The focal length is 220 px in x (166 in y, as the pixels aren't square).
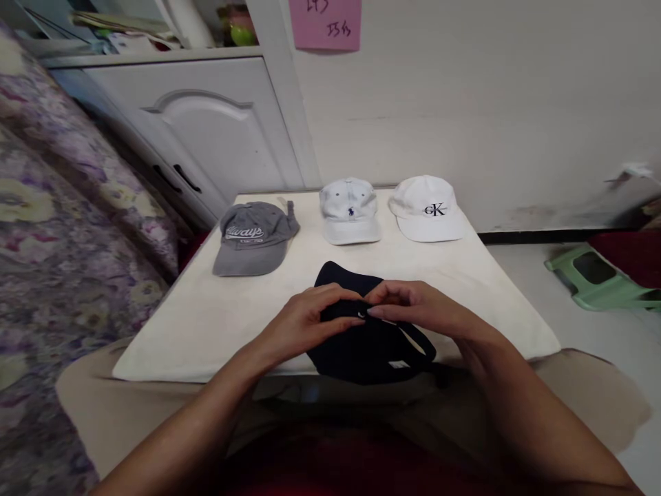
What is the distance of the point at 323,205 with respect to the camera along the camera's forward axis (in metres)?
0.575

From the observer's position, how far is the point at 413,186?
53.1cm

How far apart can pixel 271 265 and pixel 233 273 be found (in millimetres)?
74

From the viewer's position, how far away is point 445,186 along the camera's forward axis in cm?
51.5

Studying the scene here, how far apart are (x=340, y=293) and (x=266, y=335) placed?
96 millimetres

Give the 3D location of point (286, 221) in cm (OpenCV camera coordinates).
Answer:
(-10.3, -8.7, 55.9)

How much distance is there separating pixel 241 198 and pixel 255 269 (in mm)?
386

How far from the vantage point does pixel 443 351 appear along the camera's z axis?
329 mm

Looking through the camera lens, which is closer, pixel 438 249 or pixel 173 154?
pixel 438 249

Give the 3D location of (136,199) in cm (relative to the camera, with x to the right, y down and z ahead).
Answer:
(-52.1, -17.7, 67.8)

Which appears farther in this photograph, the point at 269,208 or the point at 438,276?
the point at 269,208

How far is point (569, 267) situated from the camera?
828 millimetres

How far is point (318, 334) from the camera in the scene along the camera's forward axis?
24.0 cm

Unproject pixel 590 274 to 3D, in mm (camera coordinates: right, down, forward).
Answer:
(1303, 175, 973)

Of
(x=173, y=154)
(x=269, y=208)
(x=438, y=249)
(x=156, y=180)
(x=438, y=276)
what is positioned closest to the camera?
(x=438, y=276)

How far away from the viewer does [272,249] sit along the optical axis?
0.528 meters

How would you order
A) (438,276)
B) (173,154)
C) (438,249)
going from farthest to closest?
(173,154)
(438,249)
(438,276)

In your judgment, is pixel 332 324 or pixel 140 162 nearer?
pixel 332 324

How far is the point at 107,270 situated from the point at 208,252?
0.813 ft

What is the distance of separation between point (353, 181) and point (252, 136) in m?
0.369

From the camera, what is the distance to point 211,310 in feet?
1.477

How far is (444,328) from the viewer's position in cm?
21.7

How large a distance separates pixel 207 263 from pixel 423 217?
528 mm
